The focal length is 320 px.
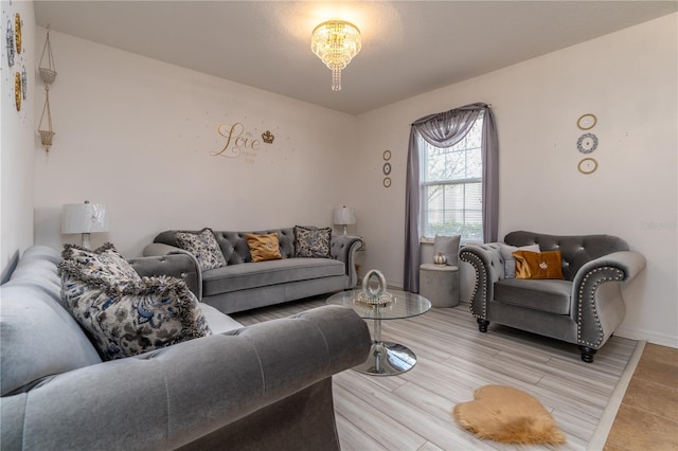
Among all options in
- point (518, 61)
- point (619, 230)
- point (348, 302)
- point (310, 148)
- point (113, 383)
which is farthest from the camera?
point (310, 148)

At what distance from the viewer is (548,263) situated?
276 cm

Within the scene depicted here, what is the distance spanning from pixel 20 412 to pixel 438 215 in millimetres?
4105

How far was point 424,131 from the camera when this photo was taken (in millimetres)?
4137

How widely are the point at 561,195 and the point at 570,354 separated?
1518 millimetres

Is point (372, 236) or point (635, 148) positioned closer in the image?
point (635, 148)

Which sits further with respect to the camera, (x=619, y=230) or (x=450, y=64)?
(x=450, y=64)

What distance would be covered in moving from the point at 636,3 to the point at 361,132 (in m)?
3.31

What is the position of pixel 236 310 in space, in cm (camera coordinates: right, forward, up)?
(-98, 308, -82)

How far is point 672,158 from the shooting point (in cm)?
258

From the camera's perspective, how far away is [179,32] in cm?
282

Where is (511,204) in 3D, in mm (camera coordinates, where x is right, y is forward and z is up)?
(1864, 3467, 224)

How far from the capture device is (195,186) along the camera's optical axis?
3637 millimetres

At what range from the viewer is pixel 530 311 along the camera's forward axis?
252cm

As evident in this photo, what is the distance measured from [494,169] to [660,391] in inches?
89.8

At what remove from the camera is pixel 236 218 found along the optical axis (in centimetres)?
399

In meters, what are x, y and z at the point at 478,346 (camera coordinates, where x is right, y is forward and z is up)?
(1.11, 2.54, -0.96)

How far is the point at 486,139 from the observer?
359 centimetres

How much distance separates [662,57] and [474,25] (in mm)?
1544

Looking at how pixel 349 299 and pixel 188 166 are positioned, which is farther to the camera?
pixel 188 166

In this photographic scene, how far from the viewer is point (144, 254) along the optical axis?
3035 millimetres

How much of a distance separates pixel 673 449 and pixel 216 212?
13.1ft

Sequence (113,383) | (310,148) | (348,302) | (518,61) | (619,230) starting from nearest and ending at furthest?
(113,383) < (348,302) < (619,230) < (518,61) < (310,148)
